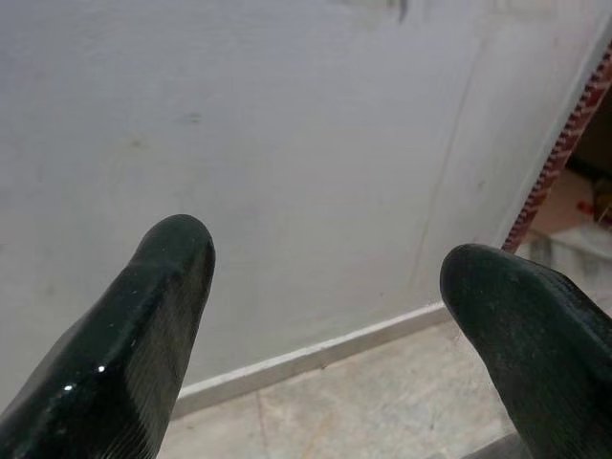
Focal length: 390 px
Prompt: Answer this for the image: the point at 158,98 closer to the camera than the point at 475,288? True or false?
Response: false

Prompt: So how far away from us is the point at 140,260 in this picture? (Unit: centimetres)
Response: approx. 7.7 cm

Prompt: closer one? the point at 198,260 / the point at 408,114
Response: the point at 198,260

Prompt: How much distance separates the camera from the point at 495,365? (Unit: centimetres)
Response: approx. 8.4 cm

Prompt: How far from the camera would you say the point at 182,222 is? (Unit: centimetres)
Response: approx. 9.6 cm

